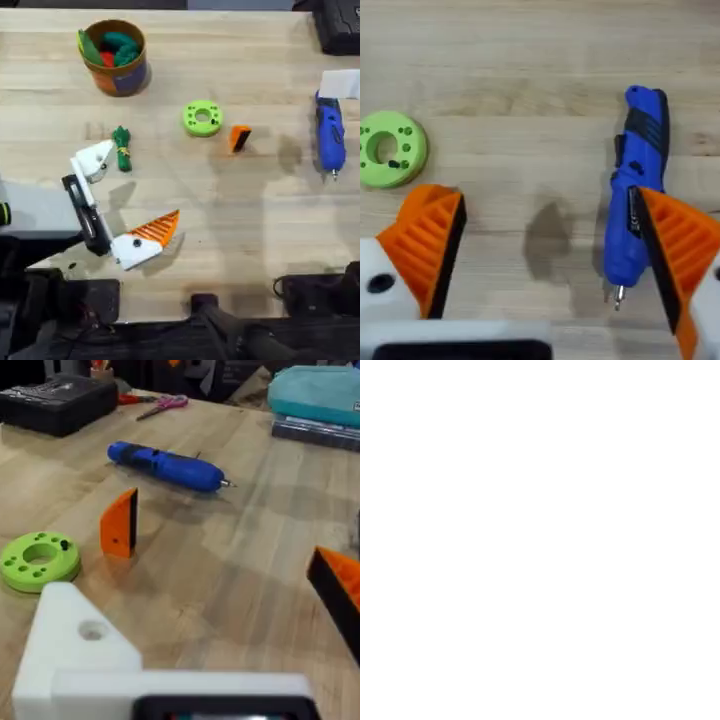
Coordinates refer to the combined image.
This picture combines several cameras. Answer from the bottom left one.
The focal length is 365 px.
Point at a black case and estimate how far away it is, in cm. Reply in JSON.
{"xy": [58, 401], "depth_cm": 71.7}
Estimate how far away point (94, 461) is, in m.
0.65
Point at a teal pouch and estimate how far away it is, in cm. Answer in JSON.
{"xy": [329, 395], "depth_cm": 71.7}
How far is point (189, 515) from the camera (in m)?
0.52
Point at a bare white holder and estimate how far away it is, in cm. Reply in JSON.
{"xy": [83, 650], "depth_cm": 12.1}
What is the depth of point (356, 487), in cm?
60.2
